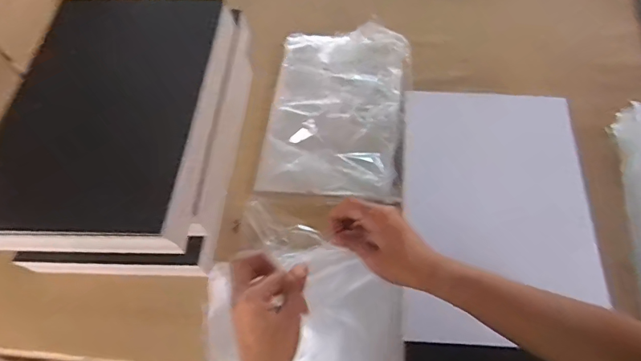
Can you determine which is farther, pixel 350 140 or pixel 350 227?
pixel 350 140

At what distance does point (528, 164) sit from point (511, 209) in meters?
0.085

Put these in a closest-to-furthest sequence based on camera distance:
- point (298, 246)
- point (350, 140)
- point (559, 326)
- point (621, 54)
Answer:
1. point (559, 326)
2. point (298, 246)
3. point (350, 140)
4. point (621, 54)

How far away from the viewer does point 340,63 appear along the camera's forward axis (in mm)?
856

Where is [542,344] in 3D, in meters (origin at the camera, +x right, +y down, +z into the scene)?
(0.204, 0.151, 0.413)

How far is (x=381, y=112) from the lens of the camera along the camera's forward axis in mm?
798

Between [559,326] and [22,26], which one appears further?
[22,26]

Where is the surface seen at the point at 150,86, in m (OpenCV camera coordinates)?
(-0.295, -0.166, 0.842)

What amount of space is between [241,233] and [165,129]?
10.05 inches

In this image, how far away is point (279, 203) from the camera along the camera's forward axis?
0.731m

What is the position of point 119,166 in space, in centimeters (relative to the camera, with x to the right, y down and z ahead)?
(-33.3, -2.5, 81.2)

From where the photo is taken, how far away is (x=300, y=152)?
774 millimetres

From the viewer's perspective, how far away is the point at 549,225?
2.428 feet

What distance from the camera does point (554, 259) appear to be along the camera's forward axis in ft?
2.469

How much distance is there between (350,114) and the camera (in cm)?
80.7

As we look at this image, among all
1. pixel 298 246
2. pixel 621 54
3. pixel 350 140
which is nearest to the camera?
pixel 298 246

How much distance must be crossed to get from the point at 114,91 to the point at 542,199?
2.393 feet

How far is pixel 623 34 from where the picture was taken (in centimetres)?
85.6

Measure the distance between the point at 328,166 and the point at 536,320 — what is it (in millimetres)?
416

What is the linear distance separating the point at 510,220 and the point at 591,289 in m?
0.172

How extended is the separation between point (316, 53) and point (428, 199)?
34.3 cm

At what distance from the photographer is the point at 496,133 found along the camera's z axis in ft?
2.343
